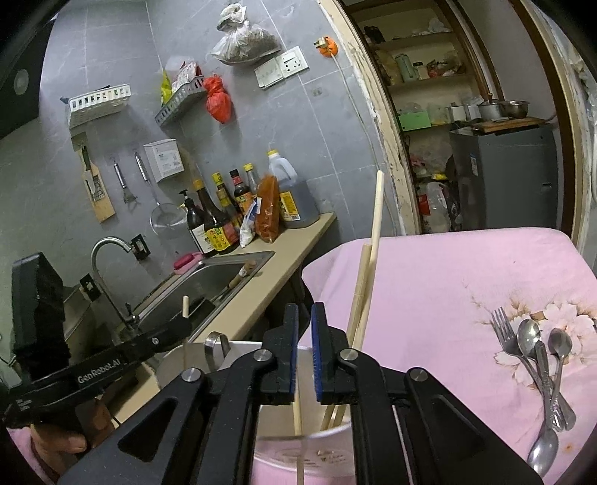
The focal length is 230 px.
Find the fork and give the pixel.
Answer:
[504, 332]

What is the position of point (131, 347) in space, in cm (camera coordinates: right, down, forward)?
(-10.5, 6.0, 10.5)

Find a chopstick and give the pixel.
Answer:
[297,414]

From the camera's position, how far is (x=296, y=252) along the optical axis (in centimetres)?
56.4

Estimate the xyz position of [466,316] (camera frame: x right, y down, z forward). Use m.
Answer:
(0.213, 0.082, 0.228)

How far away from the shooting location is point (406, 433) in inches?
1.98

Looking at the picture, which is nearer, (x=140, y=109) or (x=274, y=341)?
(x=274, y=341)

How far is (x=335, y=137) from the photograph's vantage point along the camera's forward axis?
0.60 metres

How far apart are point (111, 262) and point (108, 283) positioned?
6.9 centimetres

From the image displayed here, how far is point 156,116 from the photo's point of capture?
68.5cm

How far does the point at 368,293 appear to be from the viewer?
114 millimetres

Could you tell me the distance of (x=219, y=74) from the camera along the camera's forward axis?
0.61 m

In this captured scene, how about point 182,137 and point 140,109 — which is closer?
point 140,109

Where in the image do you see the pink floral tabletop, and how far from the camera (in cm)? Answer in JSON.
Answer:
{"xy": [448, 261], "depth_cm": 31.1}

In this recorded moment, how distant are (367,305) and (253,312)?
0.33m

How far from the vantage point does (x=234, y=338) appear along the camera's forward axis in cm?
35.7

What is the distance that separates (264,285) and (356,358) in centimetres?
40.7

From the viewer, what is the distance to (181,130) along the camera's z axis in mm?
809

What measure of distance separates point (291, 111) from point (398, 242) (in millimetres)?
509

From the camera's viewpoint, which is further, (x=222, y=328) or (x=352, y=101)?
(x=352, y=101)
